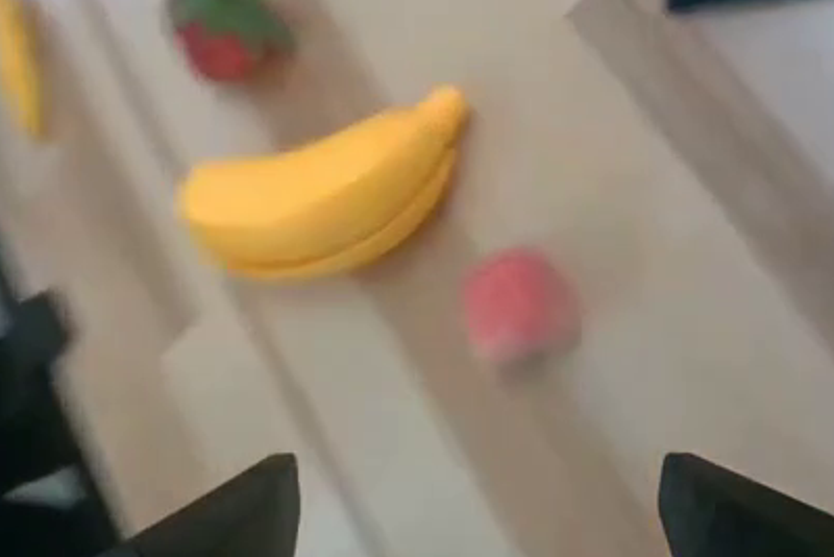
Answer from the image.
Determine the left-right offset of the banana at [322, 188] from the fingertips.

3.5 centimetres to the left

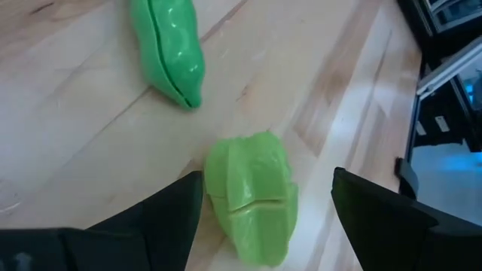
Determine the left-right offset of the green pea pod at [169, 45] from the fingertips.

4.6 centimetres to the left

